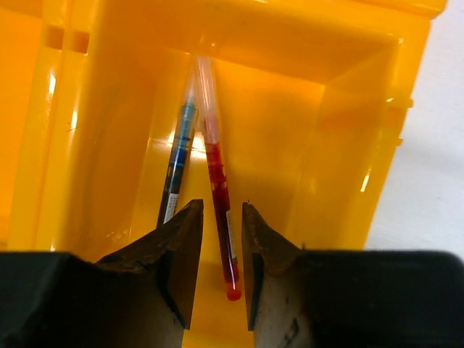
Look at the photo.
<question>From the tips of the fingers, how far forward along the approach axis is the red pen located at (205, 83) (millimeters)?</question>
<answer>Approximately 65mm</answer>
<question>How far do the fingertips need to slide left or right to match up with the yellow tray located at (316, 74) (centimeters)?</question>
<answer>Right 5.1cm</answer>
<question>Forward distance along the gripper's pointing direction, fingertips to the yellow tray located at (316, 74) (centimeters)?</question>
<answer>Approximately 5.8cm</answer>
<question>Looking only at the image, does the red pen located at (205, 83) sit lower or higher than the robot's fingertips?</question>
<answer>Higher</answer>
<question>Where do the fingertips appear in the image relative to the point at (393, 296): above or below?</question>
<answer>Above</answer>
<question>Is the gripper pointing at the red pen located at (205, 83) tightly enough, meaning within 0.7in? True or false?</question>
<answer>False</answer>
